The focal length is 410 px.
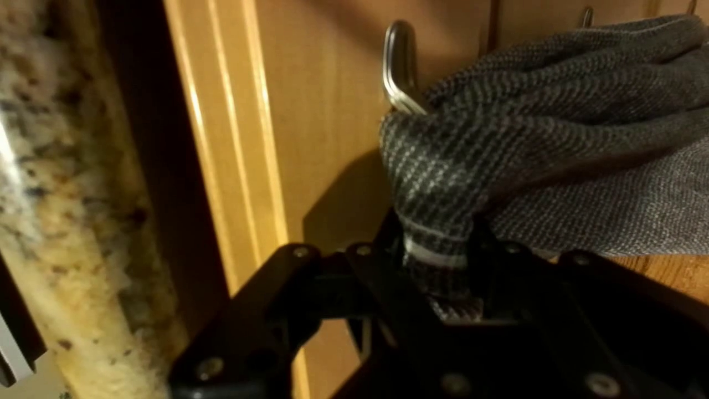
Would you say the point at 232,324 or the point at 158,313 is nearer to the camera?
the point at 232,324

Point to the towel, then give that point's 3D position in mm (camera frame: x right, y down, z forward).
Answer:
(546,132), at (64, -23, 138)

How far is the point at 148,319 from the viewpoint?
0.12 metres

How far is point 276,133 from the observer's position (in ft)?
0.40

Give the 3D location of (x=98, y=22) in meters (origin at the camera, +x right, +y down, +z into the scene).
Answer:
(-0.060, -0.042, 0.095)

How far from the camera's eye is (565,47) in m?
0.17

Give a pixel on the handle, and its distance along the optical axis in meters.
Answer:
[400,63], 0.146 meters

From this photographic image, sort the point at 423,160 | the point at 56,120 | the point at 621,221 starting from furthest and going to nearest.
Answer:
the point at 621,221
the point at 423,160
the point at 56,120

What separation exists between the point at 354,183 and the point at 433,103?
0.04 m

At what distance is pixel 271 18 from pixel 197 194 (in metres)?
0.07

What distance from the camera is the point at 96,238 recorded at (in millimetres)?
100

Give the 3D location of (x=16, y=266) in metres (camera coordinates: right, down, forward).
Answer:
(-0.081, 0.016, 0.097)

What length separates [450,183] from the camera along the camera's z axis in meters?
0.14

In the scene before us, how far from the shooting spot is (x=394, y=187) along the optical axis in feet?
0.48

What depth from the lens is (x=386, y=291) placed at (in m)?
0.10

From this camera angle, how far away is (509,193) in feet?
0.50

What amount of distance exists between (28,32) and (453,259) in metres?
0.13

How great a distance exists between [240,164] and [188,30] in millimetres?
41

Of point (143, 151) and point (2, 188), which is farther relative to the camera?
point (143, 151)
